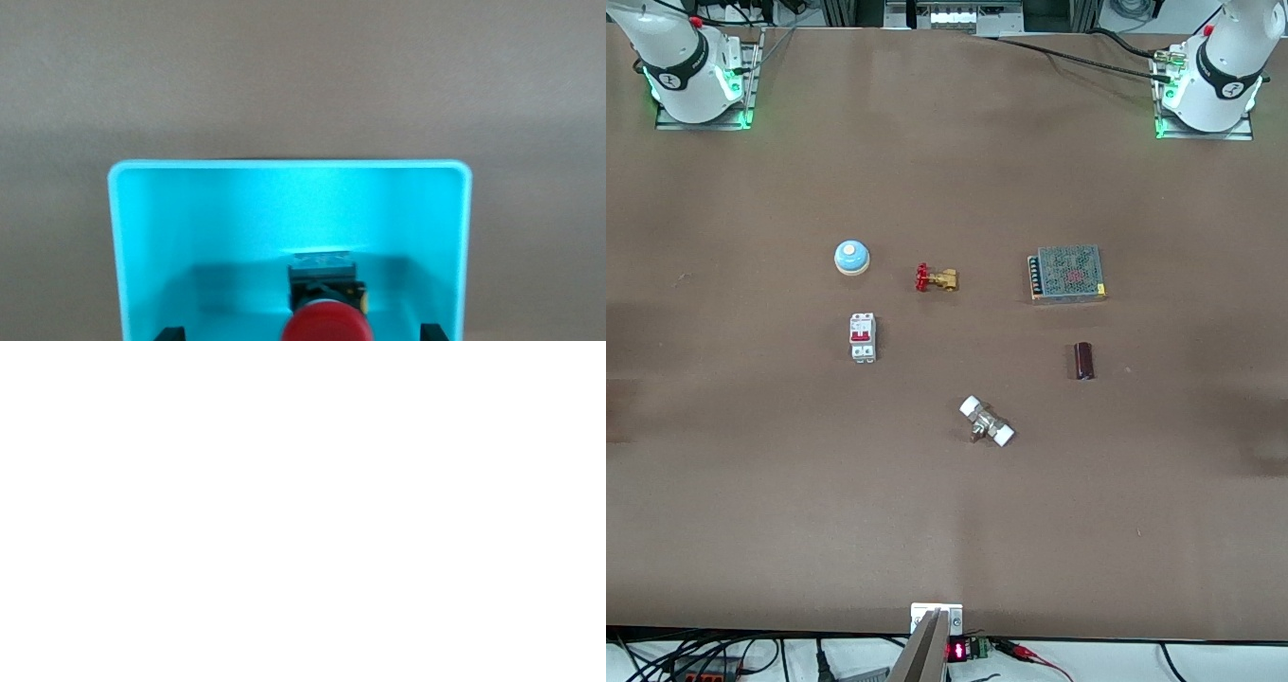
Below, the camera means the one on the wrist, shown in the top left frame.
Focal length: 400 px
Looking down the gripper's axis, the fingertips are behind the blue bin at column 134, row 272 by 0.5 centimetres.
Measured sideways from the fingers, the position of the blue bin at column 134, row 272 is 7.3 centimetres left.
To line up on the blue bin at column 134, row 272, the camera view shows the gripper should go up.
